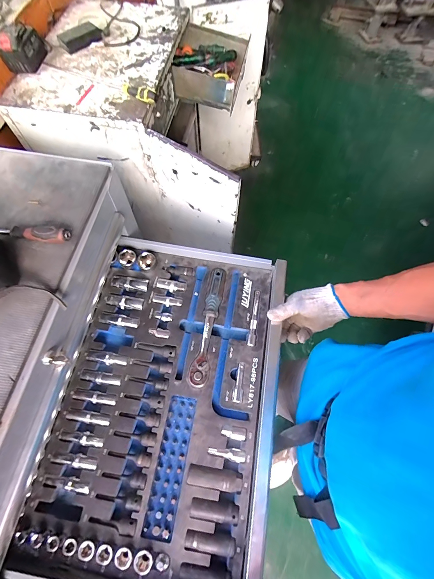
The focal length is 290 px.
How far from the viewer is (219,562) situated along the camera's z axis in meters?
0.452

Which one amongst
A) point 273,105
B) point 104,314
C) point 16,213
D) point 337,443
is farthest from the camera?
point 273,105

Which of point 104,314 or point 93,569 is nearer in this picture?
point 93,569

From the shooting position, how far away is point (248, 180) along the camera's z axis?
72.89 inches

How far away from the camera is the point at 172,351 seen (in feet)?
1.897

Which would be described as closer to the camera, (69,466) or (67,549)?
(67,549)

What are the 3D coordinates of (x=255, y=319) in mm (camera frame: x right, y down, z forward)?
(81, 63, 611)

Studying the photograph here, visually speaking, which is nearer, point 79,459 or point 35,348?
point 35,348

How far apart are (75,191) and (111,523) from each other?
1.816 feet

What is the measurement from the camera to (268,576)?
100.2 centimetres

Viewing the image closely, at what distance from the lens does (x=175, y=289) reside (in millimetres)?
632

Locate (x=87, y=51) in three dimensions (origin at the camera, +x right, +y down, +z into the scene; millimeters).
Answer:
(-374, -689, 838)

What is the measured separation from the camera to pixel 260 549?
428 mm

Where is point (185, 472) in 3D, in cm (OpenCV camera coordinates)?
(-5.4, 31.2, 49.5)

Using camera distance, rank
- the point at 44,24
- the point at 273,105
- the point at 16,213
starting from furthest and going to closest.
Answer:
the point at 273,105, the point at 44,24, the point at 16,213

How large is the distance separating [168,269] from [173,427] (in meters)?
0.324

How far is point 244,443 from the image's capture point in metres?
0.513

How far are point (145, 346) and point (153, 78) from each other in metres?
0.736

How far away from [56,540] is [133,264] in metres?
0.488

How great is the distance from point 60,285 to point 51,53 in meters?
0.805

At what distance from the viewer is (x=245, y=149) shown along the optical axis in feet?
5.323

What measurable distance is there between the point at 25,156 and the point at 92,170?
13.2cm

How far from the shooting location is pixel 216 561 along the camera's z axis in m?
0.452
